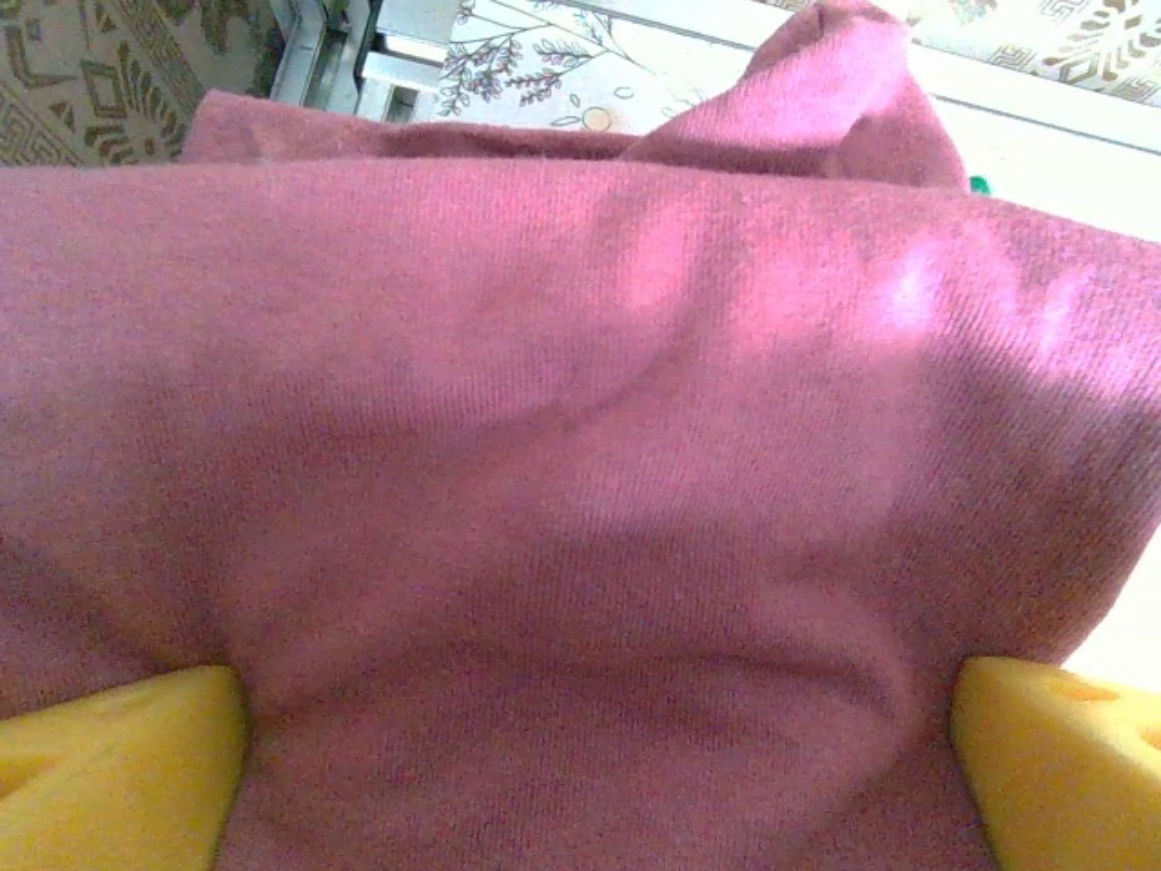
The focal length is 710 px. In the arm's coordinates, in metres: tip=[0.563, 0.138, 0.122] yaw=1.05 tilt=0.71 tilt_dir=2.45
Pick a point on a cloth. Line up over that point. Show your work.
Cloth: pixel (586, 557)
Spot straight below the gripper: (600, 695)
Offset right in the picture ≈ -0.005 m
Offset up in the picture ≈ 0.017 m
Picture right, in the arm's axes = (cos(yaw), sin(yaw)) = (cos(1.05), sin(1.05)) = (0.498, 0.867)
Picture up, in the arm's axes = (-sin(yaw), cos(yaw)) = (-0.867, 0.498)
Move = offset right × picture right + offset up × picture up = -0.005 × (0.498, 0.867) + 0.017 × (-0.867, 0.498) = (-0.017, 0.004) m
Target = tip + move = (0.563, 0.138) + (-0.017, 0.004) = (0.546, 0.142) m
Length of the move = √((-0.017)² + 0.004²) = 0.017 m
Lined up before moving (within 0.02 m)? 0.017 < 0.02, so yes
